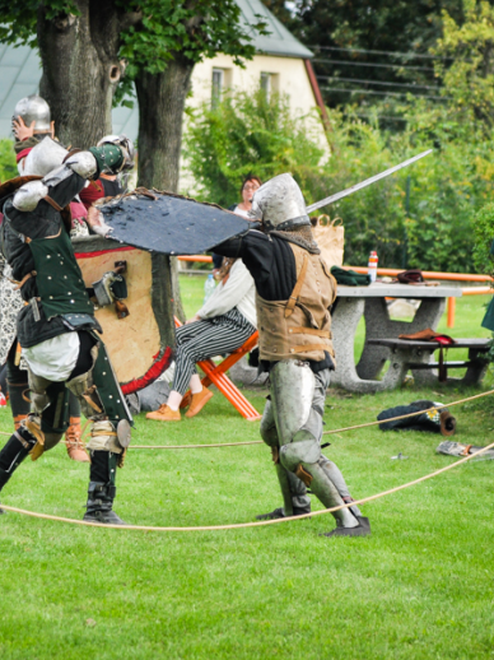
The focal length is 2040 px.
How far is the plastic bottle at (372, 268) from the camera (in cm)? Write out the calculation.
Edge pixels: (374, 250), (371, 283)
True span ≈ 34.0 cm
Span in pixels = √((374 - 371)² + (283 - 250)²) = 33 px
Distance from the camera = focal length · true span / span in pixels = 2040 · 34.0 / 33 = 2101.8 cm
